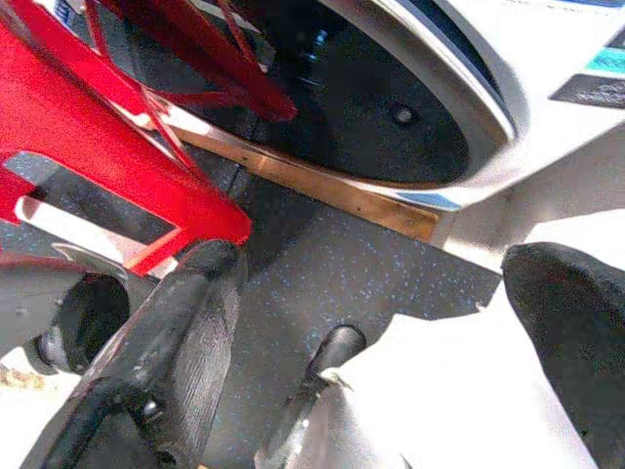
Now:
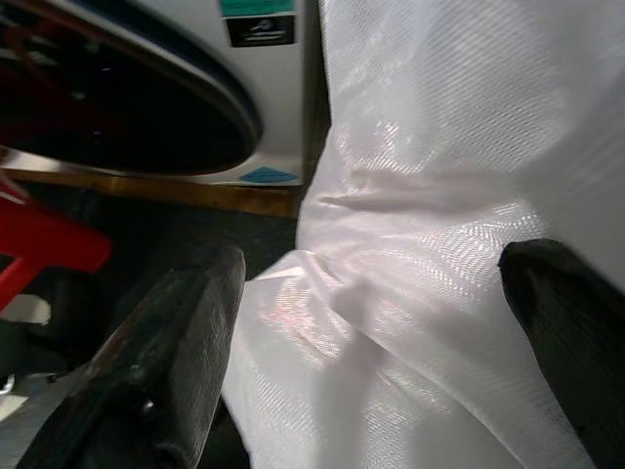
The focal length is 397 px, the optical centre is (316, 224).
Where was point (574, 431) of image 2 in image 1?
on the gripper
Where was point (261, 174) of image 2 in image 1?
[425, 197]
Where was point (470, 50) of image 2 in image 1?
out of view
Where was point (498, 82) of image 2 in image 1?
out of view
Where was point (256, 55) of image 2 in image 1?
[565, 111]
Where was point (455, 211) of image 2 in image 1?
out of view
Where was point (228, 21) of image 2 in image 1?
[575, 75]
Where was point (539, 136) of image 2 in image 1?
out of view
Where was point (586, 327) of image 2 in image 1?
on the gripper
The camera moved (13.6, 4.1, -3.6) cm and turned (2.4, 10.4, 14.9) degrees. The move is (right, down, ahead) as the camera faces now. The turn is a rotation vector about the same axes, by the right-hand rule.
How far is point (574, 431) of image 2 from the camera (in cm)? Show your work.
In image 1: it moves with the camera, so can't triangulate
Estimated depth ≈ 7.5 cm
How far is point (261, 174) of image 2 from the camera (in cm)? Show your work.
In image 1: (425, 197)
Lens distortion: small
Corrected for the turn = (425, 197) rotated by (-2.4, -10.4, -14.9) degrees = (343, 197)
Shift in x = 343 - 261 = 82 px
Pixels from centre = 343 - 316 = 27 px
Depth = (focal length × move right - pixels from centre × move ahead) / shift = (397 × 13.6 - 27 × (-3.6)) / 82 = (5399.2 - (-97.2)) / 82 = 5496.4 / 82 = 67.0 cm
